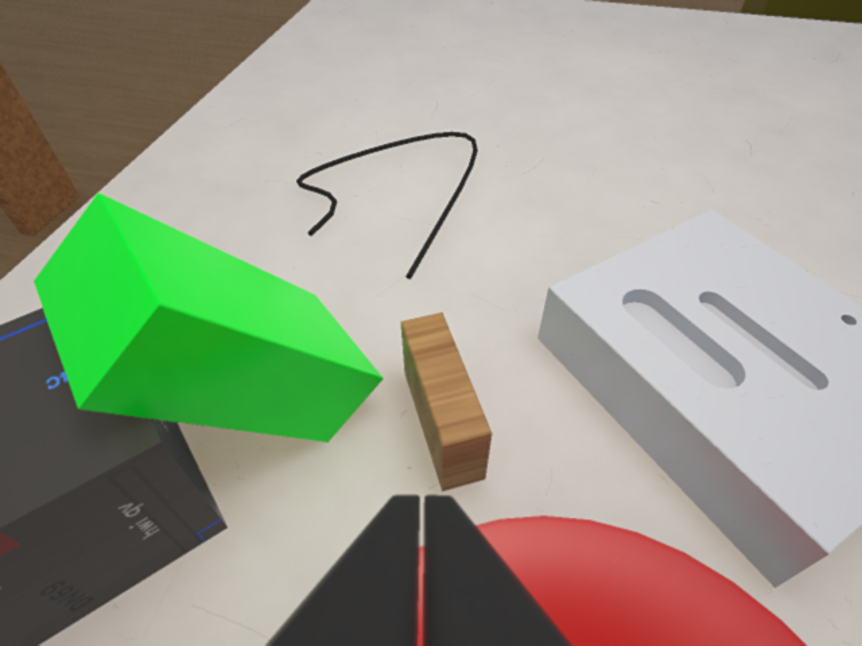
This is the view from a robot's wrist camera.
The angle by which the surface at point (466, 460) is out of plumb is 0°.
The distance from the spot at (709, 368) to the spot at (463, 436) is 123 millimetres.
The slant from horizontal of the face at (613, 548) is 9°.
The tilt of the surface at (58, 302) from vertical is 54°.
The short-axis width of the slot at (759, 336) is 13 millimetres.
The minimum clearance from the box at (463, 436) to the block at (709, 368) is 57 millimetres.
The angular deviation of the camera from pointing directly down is 41°.
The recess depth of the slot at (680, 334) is 10 millimetres.
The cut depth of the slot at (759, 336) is 8 millimetres.
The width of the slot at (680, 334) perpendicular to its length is 21 millimetres.
